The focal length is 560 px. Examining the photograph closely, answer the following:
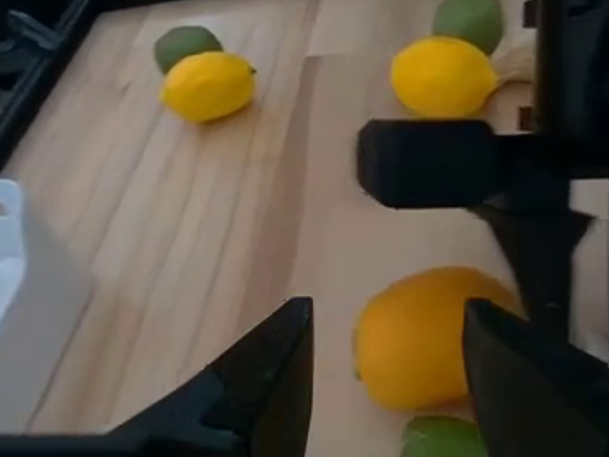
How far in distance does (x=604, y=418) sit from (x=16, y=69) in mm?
2510

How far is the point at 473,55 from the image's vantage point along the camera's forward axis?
0.33m

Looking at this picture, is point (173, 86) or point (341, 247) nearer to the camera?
point (341, 247)

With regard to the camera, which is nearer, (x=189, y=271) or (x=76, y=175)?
(x=189, y=271)

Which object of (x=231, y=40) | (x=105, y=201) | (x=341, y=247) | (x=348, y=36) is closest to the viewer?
(x=341, y=247)

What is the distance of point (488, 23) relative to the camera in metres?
0.37

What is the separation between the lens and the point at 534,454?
73mm

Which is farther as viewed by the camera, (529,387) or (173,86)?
(173,86)

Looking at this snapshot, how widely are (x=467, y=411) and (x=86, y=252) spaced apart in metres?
0.27

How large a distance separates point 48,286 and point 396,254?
198mm

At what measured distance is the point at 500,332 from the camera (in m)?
0.09

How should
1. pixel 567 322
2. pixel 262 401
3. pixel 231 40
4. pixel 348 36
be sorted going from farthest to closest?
1. pixel 231 40
2. pixel 348 36
3. pixel 567 322
4. pixel 262 401

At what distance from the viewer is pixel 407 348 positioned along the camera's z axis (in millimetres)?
228

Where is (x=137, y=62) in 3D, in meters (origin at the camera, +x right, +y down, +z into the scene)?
(-0.151, -0.151, 0.515)

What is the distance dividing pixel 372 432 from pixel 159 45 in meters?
0.34

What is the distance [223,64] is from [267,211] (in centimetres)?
12.1

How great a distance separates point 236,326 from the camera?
0.32m

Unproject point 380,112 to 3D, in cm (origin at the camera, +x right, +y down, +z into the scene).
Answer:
(5.3, -8.1, 38.5)

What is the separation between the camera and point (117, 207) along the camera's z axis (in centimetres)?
40.5

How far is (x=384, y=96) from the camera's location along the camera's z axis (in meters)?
0.39

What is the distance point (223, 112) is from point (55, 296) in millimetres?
174

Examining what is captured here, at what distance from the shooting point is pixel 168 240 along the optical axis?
0.37 m

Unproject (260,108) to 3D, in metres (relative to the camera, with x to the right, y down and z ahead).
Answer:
(-0.033, -0.091, 0.425)
